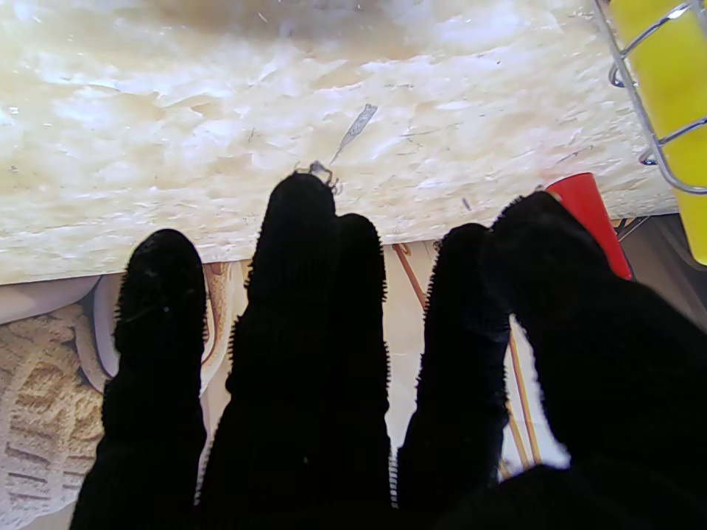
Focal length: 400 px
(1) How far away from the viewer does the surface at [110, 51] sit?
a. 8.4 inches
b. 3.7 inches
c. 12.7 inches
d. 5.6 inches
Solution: d
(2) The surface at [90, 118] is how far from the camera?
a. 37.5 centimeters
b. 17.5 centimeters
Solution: b
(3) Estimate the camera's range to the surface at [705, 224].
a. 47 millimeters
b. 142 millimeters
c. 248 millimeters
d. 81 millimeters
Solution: b
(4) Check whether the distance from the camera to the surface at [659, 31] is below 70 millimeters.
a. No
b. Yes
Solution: a
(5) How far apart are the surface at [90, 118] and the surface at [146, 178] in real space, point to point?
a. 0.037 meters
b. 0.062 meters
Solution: b
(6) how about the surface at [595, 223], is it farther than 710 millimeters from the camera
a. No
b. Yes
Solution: a
